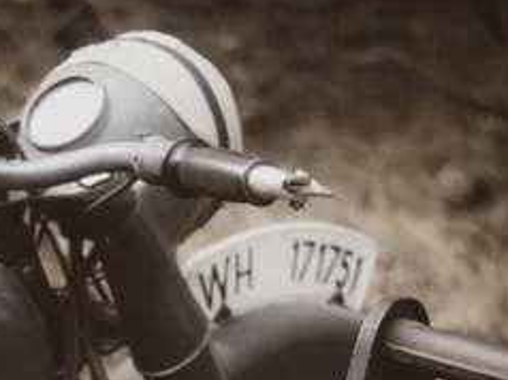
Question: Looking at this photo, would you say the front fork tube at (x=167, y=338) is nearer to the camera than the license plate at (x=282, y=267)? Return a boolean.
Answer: True

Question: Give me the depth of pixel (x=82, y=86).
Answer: The camera is 2.23 m from pixel (x=82, y=86).

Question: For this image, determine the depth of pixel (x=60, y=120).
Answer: I'd say 2.21 m.

